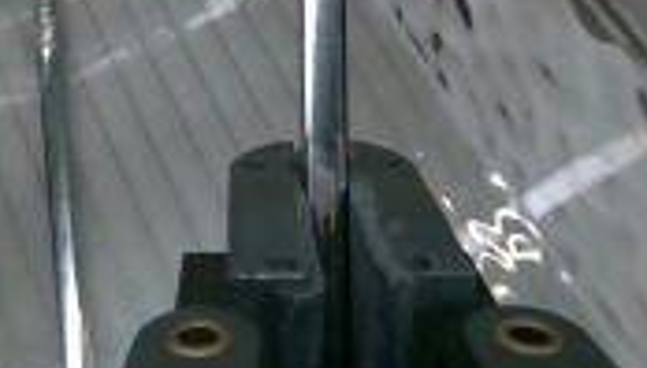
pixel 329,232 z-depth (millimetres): 93
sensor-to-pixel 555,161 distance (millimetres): 188
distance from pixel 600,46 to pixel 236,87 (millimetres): 101
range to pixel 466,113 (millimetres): 216
